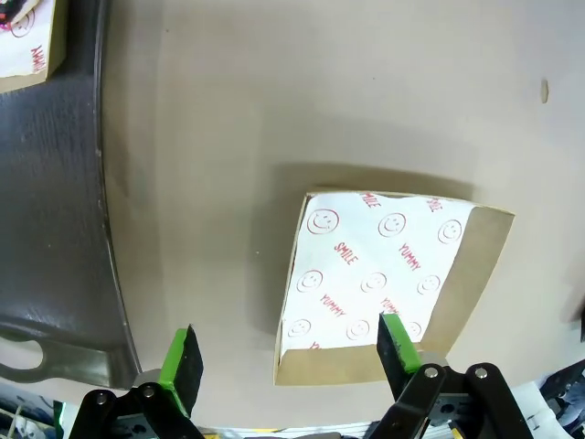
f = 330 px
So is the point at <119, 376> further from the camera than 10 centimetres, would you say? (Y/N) Y
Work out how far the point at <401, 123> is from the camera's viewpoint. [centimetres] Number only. 16.6
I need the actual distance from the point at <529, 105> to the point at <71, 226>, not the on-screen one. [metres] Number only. 0.296
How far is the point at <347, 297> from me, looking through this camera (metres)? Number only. 0.218
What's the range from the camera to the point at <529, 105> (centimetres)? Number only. 16.6
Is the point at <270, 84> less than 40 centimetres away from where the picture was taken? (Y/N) Y
